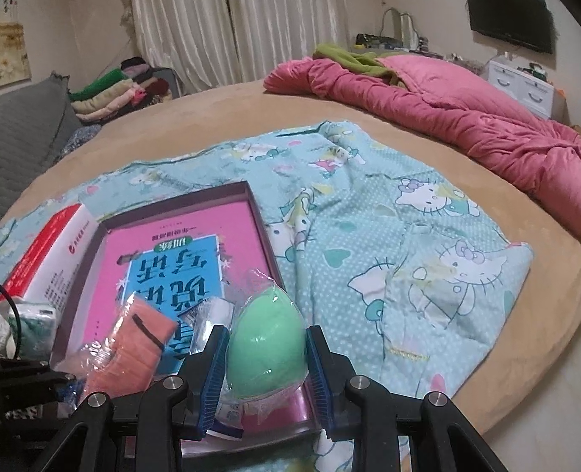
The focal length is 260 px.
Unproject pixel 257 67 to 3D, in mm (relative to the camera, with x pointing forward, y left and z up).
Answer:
(2357, 306, 1812)

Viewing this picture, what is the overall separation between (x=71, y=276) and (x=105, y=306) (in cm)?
5.9

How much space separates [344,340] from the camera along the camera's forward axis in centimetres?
19.2

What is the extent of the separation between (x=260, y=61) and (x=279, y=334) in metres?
2.94

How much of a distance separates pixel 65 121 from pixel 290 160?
1696 millimetres

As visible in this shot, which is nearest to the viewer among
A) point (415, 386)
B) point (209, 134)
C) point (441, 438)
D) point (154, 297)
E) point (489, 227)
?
point (441, 438)

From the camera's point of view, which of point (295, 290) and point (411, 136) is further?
point (411, 136)

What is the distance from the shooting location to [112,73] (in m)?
1.29

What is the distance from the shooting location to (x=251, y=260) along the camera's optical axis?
0.871ft

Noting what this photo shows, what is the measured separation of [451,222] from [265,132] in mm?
471

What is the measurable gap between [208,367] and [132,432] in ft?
0.12

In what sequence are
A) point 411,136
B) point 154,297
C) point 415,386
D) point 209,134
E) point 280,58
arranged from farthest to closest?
point 280,58
point 209,134
point 411,136
point 154,297
point 415,386

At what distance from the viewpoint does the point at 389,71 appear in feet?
2.48

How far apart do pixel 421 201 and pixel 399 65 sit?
0.82 meters

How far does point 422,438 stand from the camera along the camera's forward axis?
0.05 meters

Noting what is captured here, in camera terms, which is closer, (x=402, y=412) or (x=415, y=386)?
(x=402, y=412)

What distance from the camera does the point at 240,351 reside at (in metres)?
0.10

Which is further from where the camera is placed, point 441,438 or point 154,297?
point 154,297

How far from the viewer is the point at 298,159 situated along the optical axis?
17.90 inches

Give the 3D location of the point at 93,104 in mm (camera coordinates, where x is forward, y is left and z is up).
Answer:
(1306, 1361, 1010)

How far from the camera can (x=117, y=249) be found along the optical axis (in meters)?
0.29

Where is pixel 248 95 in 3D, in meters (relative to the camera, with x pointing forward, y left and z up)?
(1.076, 0.176, 0.654)

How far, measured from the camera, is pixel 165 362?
7.04 inches
